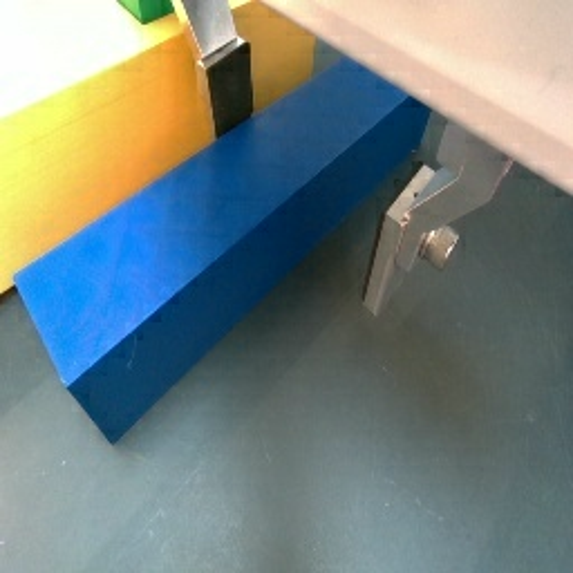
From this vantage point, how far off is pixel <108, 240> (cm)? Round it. It's about 11 centimetres away.
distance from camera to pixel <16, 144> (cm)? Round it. Looks like 12 centimetres.
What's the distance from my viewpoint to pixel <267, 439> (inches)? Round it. Around 5 inches.
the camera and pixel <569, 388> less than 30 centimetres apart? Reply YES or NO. YES
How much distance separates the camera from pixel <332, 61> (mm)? 245 millimetres, roughly.
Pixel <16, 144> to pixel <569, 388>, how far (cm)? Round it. The distance is about 22 centimetres.
